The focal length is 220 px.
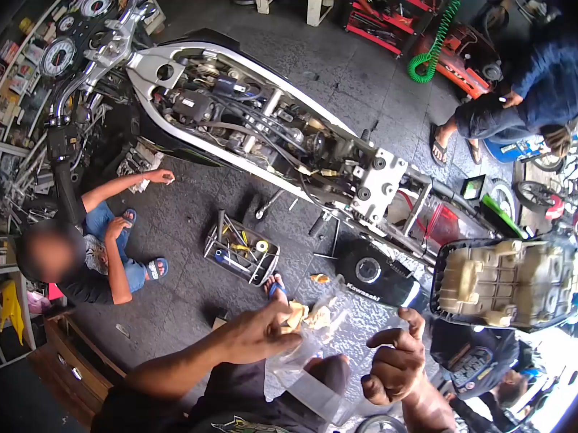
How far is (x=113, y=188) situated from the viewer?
0.873m

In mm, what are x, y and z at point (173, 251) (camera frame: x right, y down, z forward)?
(-631, 195, 1092)

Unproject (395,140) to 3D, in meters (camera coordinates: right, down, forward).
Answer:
(0.611, -0.433, 1.121)

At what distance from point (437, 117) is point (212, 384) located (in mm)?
1777

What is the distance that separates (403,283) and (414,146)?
771 mm

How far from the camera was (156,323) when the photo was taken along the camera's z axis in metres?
1.070

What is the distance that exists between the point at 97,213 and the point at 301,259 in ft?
3.416

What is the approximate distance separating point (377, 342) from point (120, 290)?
0.876 metres

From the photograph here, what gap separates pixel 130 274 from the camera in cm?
73.4

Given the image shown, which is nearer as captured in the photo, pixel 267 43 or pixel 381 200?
pixel 381 200

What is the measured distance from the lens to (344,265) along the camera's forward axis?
1.032m

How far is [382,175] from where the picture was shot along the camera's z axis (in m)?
0.460

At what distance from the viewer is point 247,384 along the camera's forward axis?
1.535 ft

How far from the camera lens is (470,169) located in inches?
43.71

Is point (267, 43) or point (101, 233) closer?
point (101, 233)

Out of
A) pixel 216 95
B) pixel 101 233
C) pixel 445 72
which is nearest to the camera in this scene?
pixel 216 95

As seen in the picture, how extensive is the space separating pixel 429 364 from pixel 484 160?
4.991ft

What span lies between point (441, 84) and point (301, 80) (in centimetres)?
110.2

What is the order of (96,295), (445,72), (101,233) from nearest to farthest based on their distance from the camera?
1. (96,295)
2. (101,233)
3. (445,72)

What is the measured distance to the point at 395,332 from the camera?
0.681ft

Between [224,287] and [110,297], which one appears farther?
[224,287]

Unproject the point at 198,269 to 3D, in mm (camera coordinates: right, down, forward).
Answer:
(-481, 286, 1101)

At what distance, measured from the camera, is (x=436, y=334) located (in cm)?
84.4
